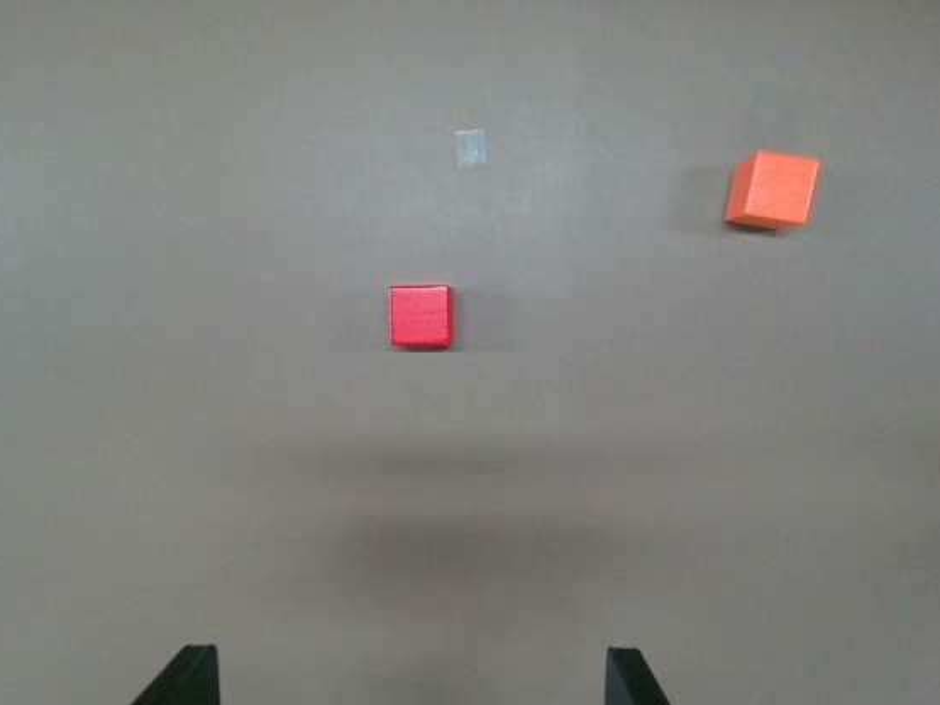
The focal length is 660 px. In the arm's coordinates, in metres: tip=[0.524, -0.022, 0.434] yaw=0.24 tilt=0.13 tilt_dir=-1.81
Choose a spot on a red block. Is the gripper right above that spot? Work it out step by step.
Red block: at (422, 321)
Where the gripper would land: (473, 384)
Error right in the image ≈ -0.039 m
Error up in the image ≈ 0.061 m
Image right, in the arm's axes = (cos(yaw), sin(yaw)) = (cos(0.24), sin(0.24)) = (0.971, 0.238)
Image up, in the arm's axes = (-sin(yaw), cos(yaw)) = (-0.238, 0.971)
Move = error right * image right + error up * image up = -0.039 * (0.971, 0.238) + 0.061 * (-0.238, 0.971) = (-0.052, 0.050) m
Goal = tip + move = (0.524, -0.022) + (-0.052, 0.050) = (0.472, 0.028) m
Distance to move = sqrt((-0.052)^2 + 0.050^2) = 0.072 m
Lined up (within 0.02 m)? 0.072 >= 0.02, so no
